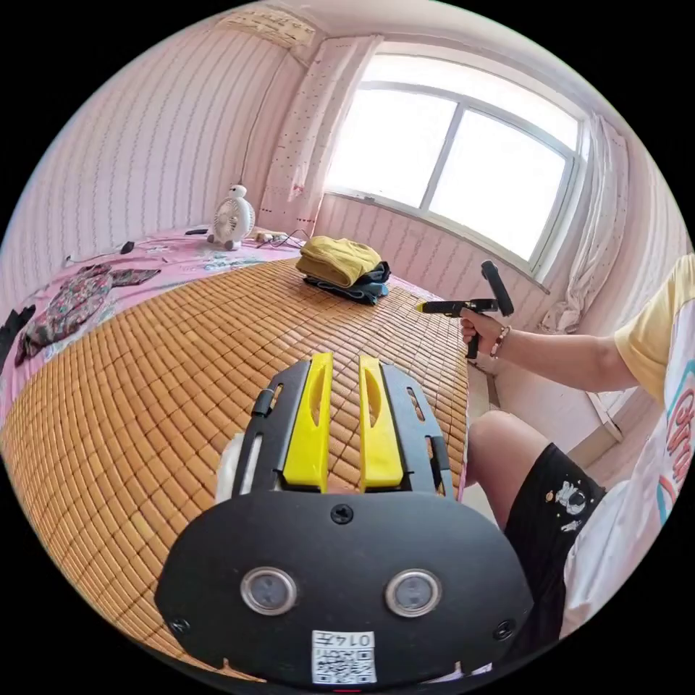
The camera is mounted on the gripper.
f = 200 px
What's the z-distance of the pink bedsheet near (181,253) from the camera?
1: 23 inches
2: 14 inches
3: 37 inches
1
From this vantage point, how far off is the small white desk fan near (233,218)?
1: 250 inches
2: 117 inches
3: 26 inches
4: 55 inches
3
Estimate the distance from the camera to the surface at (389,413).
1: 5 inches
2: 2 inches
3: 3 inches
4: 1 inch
3
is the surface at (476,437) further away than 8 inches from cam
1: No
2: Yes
2
